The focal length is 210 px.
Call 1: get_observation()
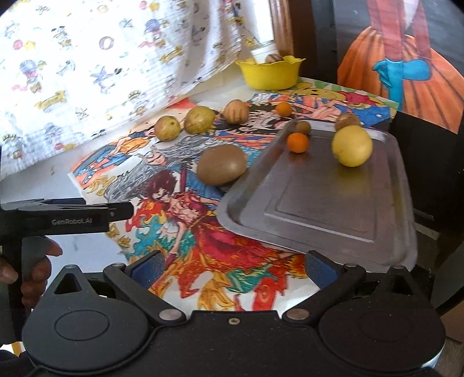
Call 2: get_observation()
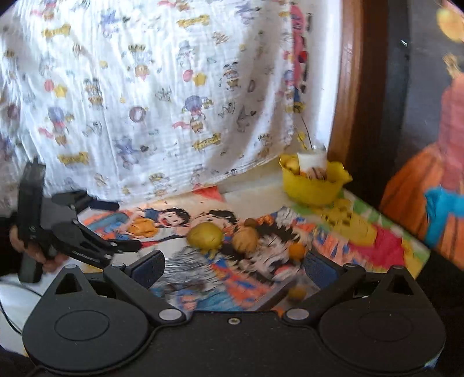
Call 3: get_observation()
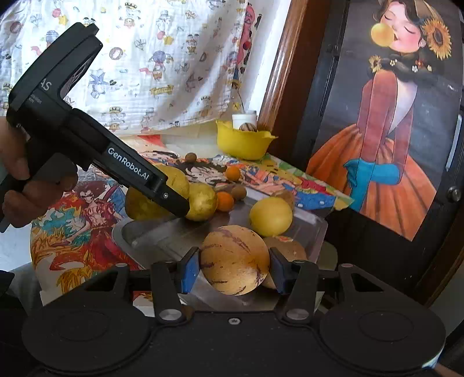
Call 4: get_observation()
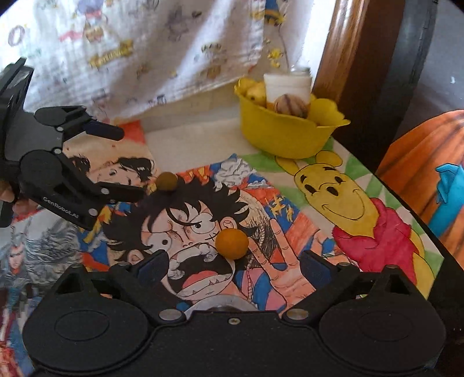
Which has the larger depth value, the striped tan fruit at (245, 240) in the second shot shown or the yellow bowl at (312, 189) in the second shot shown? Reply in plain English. That's the yellow bowl.
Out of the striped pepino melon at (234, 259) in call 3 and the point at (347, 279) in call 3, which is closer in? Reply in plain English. The point at (347, 279) in call 3, by the look of it.
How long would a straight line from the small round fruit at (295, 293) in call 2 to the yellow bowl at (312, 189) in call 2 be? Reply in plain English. It's about 29.6 cm.
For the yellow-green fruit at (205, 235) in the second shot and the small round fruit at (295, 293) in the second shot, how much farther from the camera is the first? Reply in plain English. The yellow-green fruit at (205, 235) in the second shot sits 8.1 cm further back.
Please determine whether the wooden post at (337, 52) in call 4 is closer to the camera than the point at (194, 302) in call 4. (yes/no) No.
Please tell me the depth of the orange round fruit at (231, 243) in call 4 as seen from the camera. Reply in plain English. The orange round fruit at (231, 243) in call 4 sits about 21.5 cm away.
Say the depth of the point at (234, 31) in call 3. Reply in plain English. 58.0 cm from the camera.
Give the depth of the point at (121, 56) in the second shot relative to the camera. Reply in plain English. Depth: 31.6 cm.
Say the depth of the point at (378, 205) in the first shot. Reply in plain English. The point at (378, 205) in the first shot sits about 20.9 cm away.
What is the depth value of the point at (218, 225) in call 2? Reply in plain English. I'd say 49.7 cm.
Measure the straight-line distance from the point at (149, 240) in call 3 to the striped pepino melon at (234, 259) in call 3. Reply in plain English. Straight line: 14.3 cm.
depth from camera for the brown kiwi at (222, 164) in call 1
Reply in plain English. The depth is 25.1 cm.
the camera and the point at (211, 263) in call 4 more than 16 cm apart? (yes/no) Yes.
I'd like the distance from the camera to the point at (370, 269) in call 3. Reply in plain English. That's 81.8 cm.
